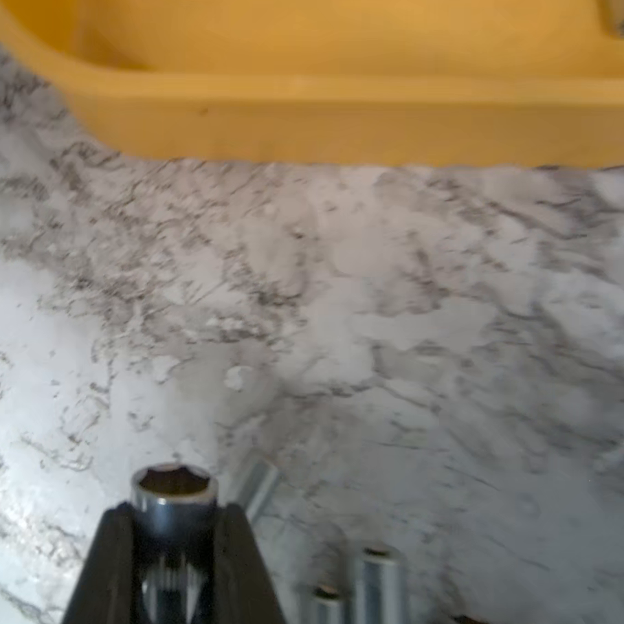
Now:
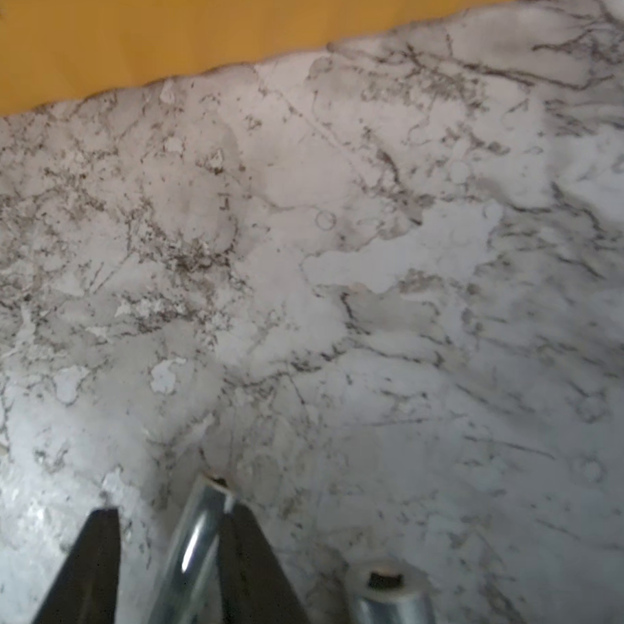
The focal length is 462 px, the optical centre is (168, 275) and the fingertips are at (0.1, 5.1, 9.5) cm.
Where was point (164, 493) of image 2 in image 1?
[221, 463]
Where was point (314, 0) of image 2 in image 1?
[397, 145]
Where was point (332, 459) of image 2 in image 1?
[348, 463]
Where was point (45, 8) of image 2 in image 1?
[231, 118]
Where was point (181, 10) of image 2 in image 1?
[311, 134]
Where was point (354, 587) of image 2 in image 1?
[353, 553]
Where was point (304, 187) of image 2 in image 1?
[359, 263]
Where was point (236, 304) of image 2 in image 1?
[297, 336]
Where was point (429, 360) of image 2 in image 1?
[429, 406]
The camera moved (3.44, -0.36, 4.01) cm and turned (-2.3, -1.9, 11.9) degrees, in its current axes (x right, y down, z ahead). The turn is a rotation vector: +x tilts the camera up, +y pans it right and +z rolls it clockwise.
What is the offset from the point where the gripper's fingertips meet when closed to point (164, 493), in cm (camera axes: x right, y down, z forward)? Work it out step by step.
Match in image 1: (221, 463)
Lens distortion: small
Corrected for the turn = (221, 463) rotated by (2.3, 1.9, -11.9) degrees = (271, 427)
Parallax in x = 271 − 164 = 107 px
Pixels from centre = 271 − 168 = 103 px
Depth = (focal length × move right − pixels from centre × move ahead) ÷ parallax = (462 × 3.44 − 103 × 4.01) ÷ 107 = (1589.28 − 413.03) ÷ 107 = 1176.25 ÷ 107 = 11.0 cm
Right of the camera ≈ -0.1 cm
Down from the camera ≈ 4.9 cm
From the fingertips = (right, down, depth) − fingertips = (-0.1, 4.9, 11.0) − (0.1, 5.1, 9.5) = (-0.2, -0.2, 1.5) cm
Between the fingers? maybe
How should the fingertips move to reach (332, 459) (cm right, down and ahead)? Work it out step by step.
Match in image 1: (348, 463)
Lens distortion: small
Corrected for the turn = (348, 463) rotated by (2.3, 1.9, -11.9) degrees = (396, 402)
Parallax in x = 396 − 332 = 64 px
Pixels from centre = 396 − 168 = 228 px
Depth = (focal length × move right − pixels from centre × move ahead) ÷ parallax = (462 × 3.44 − 228 × 4.01) ÷ 64 = (1589.28 − 914.28) ÷ 64 = 675 ÷ 64 = 10.5 cm
Right of the camera ≈ 3.8 cm
Down from the camera ≈ 3.9 cm
From the fingertips = (right, down, depth) − fingertips = (3.8, 3.9, 10.5) − (0.1, 5.1, 9.5) = (3.7, -1.2, 1.0) cm
Between the fingers? maybe
